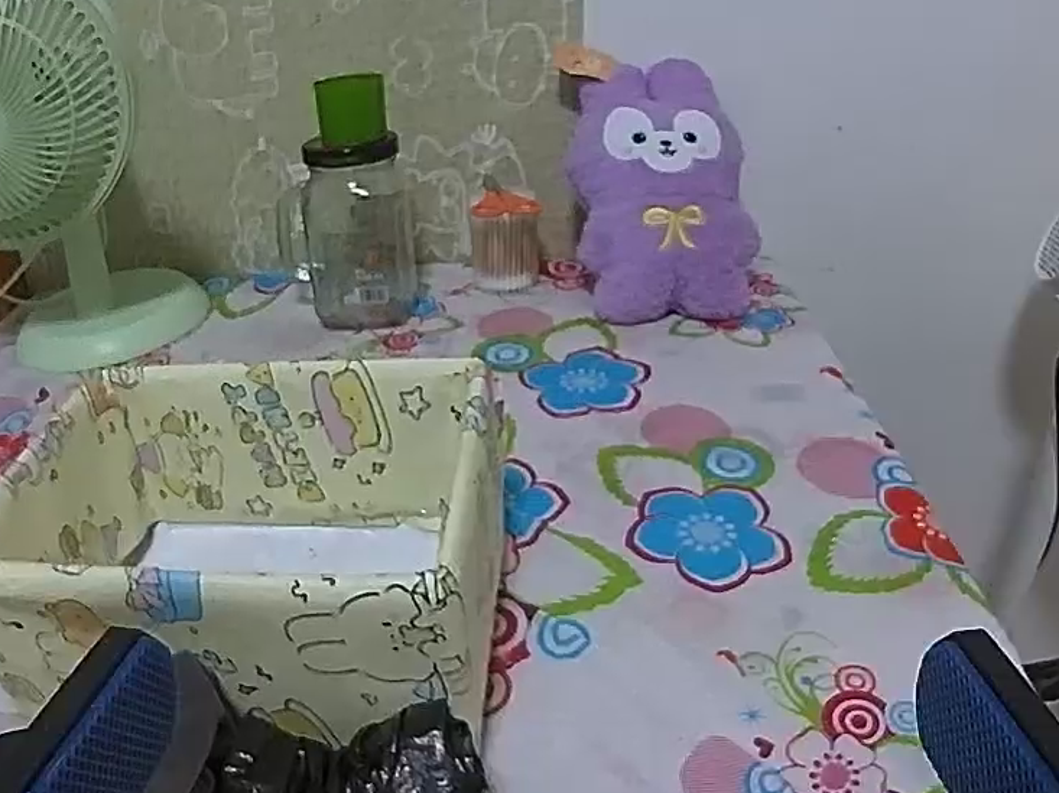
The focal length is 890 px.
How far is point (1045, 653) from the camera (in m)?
1.08
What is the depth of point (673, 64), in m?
0.70
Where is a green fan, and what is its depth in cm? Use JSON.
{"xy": [3, 107], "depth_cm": 48.9}
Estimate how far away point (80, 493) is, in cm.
36.3
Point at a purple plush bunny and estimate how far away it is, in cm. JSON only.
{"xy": [669, 237], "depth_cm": 63.8}
